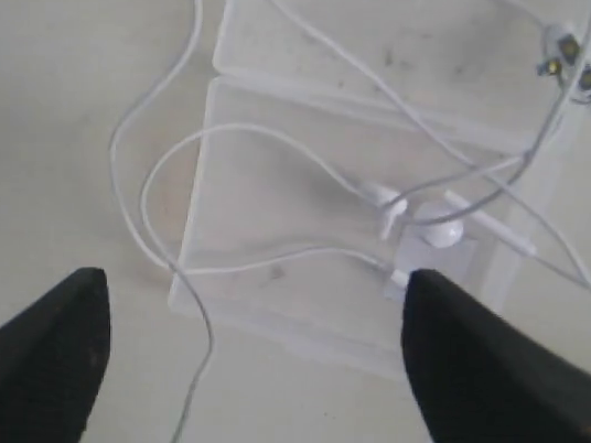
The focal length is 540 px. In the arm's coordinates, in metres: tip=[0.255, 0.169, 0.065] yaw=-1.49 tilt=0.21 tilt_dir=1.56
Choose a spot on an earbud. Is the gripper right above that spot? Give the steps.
Earbud: pixel (441, 236)
Spot straight below the gripper: (305, 171)
Offset right in the picture: about 0.051 m
Offset up in the picture: about -0.018 m
Picture right, in the arm's axes = (cos(yaw), sin(yaw)) = (cos(-1.49), sin(-1.49)) = (0.081, -0.997)
Picture up, in the arm's axes = (-sin(yaw), cos(yaw)) = (0.997, 0.081)
Move = offset right * picture right + offset up * picture up = 0.051 * (0.081, -0.997) + (-0.018) * (0.997, 0.081) = (-0.014, -0.052) m
Target = tip + move = (0.255, 0.169) + (-0.014, -0.052) = (0.241, 0.117) m
Distance to move = sqrt((-0.014)^2 + (-0.052)^2) = 0.054 m
Lined up (within 0.02 m)? 0.054 >= 0.02, so no
